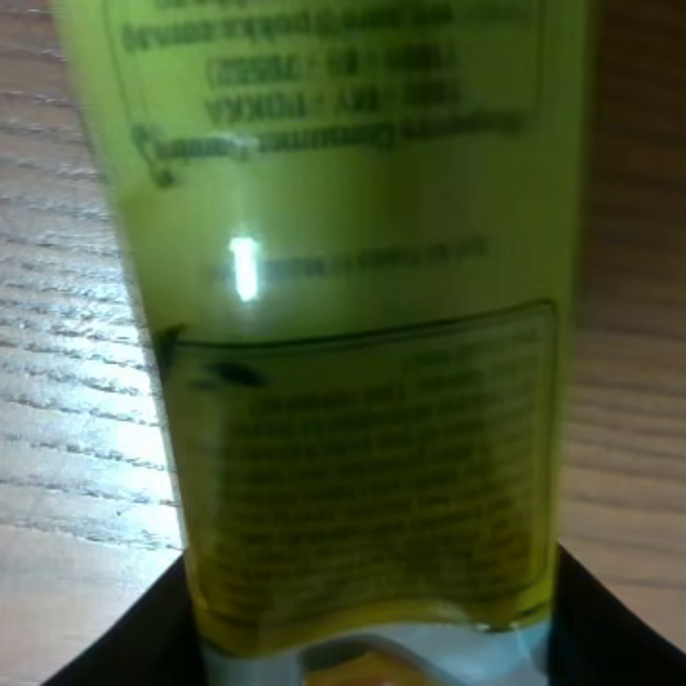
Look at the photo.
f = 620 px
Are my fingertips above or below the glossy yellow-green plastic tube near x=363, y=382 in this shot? Below
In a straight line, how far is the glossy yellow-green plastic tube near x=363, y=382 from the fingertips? Approximately 46 millimetres
